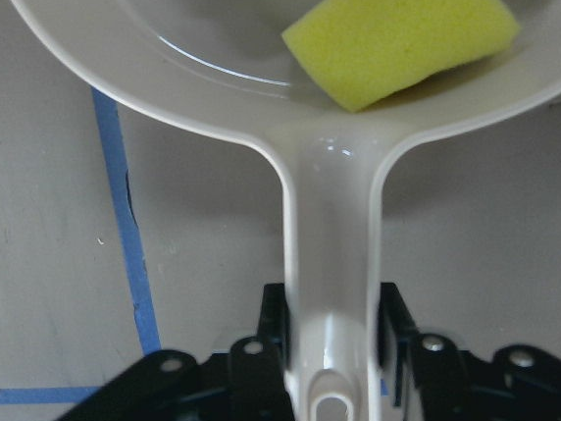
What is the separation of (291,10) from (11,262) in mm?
179

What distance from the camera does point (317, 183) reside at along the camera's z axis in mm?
154

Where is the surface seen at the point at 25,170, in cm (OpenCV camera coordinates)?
(-11.7, -1.9, 21.6)

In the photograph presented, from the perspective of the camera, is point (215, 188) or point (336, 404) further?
point (215, 188)

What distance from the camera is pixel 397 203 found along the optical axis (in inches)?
8.14

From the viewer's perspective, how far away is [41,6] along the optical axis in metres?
0.146

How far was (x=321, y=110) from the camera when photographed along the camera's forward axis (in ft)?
0.560

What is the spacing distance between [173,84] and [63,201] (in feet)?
0.299

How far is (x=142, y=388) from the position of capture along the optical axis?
0.095 m

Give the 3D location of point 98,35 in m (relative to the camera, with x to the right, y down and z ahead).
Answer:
(-0.063, -0.061, 0.161)

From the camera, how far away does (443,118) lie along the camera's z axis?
14.4cm

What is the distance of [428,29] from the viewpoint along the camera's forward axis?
15.0 centimetres

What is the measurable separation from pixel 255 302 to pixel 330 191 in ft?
0.308

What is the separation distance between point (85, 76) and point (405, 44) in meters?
0.104

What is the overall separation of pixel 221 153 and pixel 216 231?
37mm

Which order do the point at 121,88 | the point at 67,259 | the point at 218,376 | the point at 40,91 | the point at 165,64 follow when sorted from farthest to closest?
the point at 67,259, the point at 40,91, the point at 165,64, the point at 121,88, the point at 218,376

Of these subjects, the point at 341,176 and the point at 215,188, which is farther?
the point at 215,188

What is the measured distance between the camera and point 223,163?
0.208 meters

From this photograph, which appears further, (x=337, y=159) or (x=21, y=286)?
(x=21, y=286)

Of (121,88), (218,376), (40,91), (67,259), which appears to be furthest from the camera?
(67,259)

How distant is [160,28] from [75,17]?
3.8 cm

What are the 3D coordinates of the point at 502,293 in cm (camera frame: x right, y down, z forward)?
(10.6, 4.0, 21.5)

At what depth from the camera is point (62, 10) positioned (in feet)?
0.501
